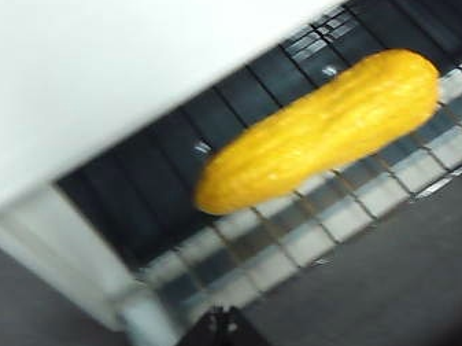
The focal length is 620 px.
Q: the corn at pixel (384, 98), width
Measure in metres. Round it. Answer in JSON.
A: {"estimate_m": 0.04}
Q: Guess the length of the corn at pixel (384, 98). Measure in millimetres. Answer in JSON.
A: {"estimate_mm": 133}
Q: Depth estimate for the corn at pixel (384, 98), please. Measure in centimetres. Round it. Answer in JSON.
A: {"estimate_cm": 29}
